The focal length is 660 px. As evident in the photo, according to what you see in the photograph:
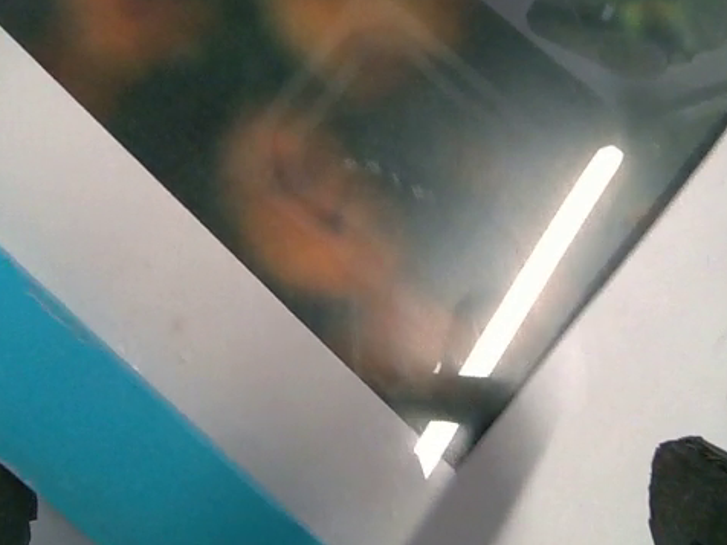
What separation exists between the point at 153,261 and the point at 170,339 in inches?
0.51

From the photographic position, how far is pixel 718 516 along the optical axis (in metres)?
0.082

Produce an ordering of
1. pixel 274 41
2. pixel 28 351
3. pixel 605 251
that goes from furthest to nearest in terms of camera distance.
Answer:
pixel 605 251 → pixel 274 41 → pixel 28 351

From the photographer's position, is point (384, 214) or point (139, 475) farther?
point (384, 214)

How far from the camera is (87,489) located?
9.4cm

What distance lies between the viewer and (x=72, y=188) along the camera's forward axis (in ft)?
0.334

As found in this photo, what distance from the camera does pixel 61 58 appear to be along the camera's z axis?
4.02 inches

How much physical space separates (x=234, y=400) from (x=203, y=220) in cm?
3.0

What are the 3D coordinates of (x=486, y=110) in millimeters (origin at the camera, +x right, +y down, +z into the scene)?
(23, -30, 124)

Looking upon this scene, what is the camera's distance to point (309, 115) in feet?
0.374

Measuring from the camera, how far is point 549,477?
130mm

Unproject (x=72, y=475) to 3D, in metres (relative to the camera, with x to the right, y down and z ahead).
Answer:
(-0.042, 0.029, 0.094)

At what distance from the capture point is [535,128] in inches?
5.01

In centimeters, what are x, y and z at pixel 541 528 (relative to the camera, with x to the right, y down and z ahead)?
(3.3, 4.8, 12.9)

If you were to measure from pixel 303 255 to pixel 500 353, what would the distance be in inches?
1.65

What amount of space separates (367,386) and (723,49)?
102 millimetres

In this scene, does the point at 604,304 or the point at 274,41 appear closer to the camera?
the point at 274,41

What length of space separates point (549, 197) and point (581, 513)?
6.1cm

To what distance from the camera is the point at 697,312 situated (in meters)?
0.138

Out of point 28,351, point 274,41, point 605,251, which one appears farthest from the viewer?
point 605,251

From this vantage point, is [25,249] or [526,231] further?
[526,231]

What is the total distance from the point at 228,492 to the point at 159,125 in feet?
0.193

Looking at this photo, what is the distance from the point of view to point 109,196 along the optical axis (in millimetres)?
104
